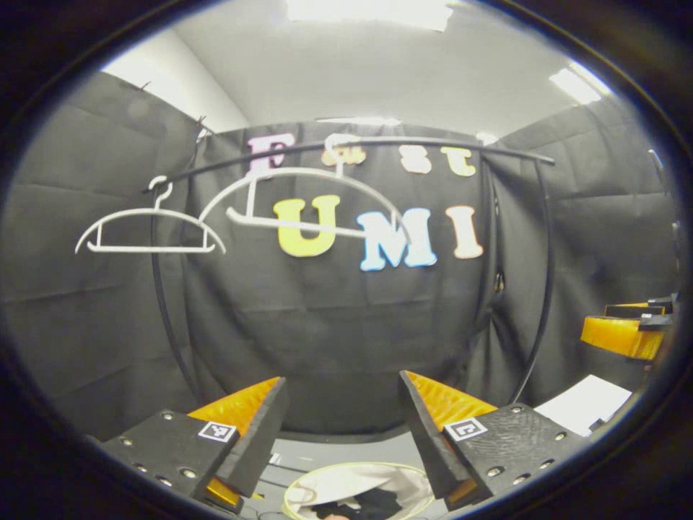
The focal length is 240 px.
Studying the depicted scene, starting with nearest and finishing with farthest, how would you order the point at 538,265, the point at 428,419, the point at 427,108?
the point at 428,419, the point at 538,265, the point at 427,108

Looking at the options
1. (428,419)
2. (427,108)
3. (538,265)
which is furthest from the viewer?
(427,108)

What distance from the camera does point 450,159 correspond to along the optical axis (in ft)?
3.627

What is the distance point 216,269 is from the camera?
1.006m

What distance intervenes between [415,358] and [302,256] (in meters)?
0.771

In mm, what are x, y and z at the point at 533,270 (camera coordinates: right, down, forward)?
(908, 53, 852)

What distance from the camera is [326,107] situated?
2241 mm

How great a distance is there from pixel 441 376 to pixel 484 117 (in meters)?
2.956

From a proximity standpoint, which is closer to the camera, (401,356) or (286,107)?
(401,356)

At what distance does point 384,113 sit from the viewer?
227.5 centimetres

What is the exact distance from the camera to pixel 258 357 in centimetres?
95.3

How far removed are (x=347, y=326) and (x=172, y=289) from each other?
2.826 ft

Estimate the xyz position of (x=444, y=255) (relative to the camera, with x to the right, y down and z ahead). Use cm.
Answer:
(47.7, -2.7, 105.5)

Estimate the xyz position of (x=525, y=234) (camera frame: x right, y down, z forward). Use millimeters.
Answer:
(905, -151, 907)

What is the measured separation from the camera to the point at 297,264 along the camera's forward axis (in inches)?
41.48

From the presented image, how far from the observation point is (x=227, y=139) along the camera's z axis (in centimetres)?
118.6

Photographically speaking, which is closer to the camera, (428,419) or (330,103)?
(428,419)

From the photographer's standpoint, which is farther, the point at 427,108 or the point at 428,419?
the point at 427,108

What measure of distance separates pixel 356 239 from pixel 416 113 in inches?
91.34

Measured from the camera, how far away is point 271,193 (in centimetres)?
114.6

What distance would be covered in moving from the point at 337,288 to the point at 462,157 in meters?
1.092

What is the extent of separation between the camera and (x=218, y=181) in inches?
43.97

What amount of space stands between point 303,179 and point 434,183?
704 mm
